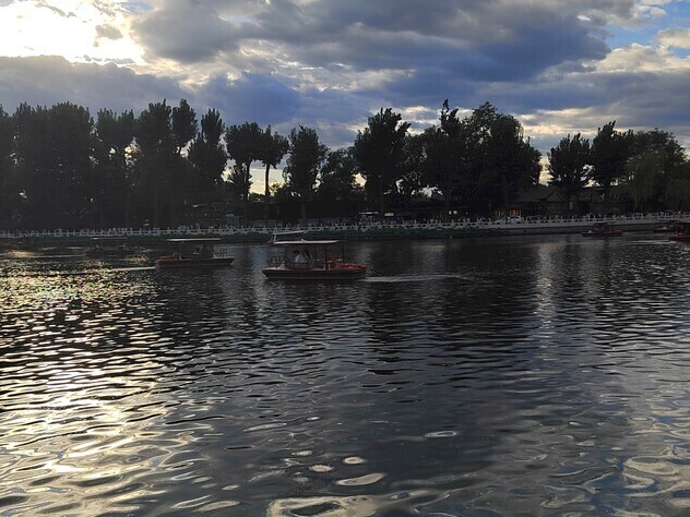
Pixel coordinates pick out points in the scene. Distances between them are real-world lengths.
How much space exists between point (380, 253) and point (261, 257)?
48.5 feet

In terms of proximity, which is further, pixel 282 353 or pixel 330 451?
pixel 282 353

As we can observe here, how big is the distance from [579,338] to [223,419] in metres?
13.2

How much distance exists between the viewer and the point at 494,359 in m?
17.8

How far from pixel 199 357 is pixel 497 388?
988 centimetres

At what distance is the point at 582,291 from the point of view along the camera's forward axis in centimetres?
3356

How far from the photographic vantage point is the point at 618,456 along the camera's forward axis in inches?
392

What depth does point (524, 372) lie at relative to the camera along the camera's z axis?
52.7ft

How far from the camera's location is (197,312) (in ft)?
99.8

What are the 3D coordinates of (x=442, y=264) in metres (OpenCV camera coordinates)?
(9.17, 0.68, 56.02)

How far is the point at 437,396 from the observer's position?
14012mm

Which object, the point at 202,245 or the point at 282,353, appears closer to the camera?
the point at 282,353

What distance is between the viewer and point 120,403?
1430cm

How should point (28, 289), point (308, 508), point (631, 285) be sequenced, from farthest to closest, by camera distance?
1. point (28, 289)
2. point (631, 285)
3. point (308, 508)

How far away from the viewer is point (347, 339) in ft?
71.5

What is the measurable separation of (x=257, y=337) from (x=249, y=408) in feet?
31.1

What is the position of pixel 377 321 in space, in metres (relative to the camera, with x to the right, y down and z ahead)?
(1.41, 2.79, 25.96)

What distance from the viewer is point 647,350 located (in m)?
18.1

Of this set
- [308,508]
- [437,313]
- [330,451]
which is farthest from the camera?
[437,313]

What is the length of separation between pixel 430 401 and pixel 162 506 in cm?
678

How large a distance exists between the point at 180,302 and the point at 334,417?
2375cm

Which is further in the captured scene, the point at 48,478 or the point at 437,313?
the point at 437,313

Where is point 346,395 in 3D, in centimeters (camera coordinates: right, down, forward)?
(4, 336, 1439)
